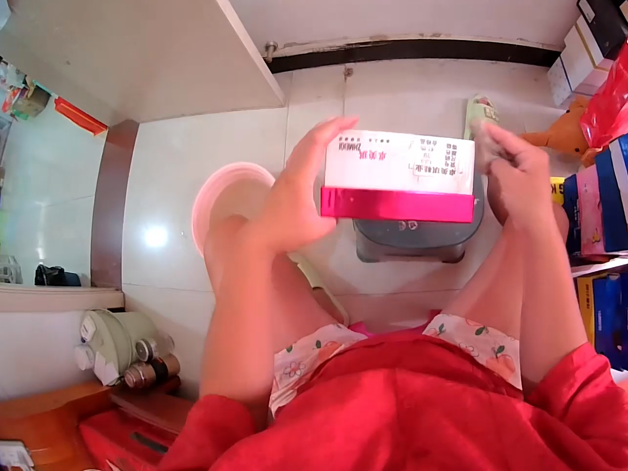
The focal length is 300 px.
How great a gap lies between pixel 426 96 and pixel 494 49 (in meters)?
0.341

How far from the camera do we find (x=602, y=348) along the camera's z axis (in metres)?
0.378

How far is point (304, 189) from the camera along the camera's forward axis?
278mm

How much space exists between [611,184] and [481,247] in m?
0.453

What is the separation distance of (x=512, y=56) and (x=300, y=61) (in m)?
0.784

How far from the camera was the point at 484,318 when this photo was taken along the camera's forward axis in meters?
0.411

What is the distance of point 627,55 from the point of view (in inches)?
9.94

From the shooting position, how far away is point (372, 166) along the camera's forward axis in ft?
0.976

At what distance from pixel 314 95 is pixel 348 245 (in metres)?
0.544

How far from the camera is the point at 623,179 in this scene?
28.9 cm

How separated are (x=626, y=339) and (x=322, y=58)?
1.180m

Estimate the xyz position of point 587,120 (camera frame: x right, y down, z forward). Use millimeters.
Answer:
(692, -304, 492)

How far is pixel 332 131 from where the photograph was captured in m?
0.262

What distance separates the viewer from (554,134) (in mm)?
587

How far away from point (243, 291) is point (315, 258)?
0.594m

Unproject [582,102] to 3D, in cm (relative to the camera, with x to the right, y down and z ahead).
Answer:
(75.0, -39.2, 53.9)

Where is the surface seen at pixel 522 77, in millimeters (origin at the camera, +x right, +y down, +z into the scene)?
(742, -599, 802)

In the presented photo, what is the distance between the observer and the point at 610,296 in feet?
1.197
